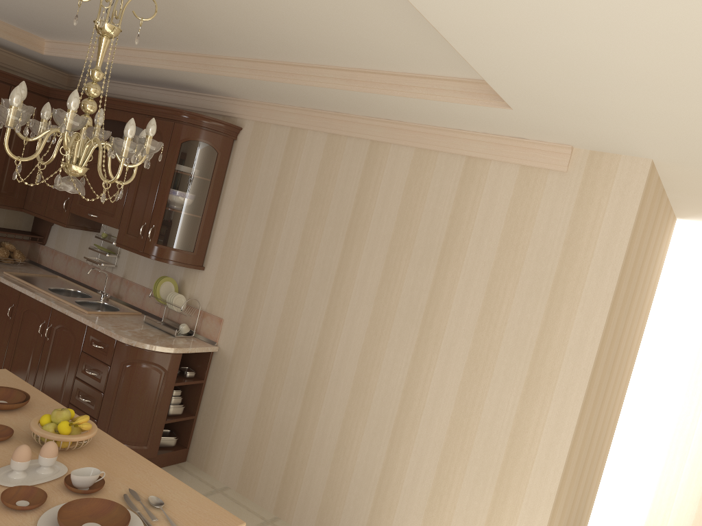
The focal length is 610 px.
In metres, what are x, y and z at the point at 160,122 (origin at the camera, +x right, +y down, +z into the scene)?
(-1.30, -0.96, 4.16)

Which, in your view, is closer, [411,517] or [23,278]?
[411,517]

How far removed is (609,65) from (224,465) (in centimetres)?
332

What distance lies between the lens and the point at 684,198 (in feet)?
11.8

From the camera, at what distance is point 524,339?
10.0 ft

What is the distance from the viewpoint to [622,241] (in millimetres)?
2865

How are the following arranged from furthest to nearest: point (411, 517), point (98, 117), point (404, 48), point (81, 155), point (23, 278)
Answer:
point (23, 278) → point (411, 517) → point (404, 48) → point (98, 117) → point (81, 155)

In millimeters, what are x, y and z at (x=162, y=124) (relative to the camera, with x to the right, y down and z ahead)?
(-1284, -943, 4150)

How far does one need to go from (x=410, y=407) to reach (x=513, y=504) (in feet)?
2.31

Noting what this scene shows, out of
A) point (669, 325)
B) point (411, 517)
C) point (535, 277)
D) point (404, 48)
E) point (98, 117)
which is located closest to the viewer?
point (98, 117)

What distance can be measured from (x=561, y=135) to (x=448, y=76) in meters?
0.61

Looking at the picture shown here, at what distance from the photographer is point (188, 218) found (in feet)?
13.5

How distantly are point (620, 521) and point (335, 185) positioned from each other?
3727 millimetres

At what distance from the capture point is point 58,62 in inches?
185

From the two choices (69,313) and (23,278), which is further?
(23,278)

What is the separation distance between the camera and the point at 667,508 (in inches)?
191

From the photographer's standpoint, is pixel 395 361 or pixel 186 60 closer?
pixel 395 361

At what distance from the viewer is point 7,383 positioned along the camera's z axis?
2.71 m

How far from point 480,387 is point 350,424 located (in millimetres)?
826

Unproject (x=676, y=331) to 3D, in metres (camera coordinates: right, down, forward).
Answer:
(2.64, 0.56, 4.94)

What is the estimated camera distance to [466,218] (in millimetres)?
3279

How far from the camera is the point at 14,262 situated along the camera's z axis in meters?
5.02

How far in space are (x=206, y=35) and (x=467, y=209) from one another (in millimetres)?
1636
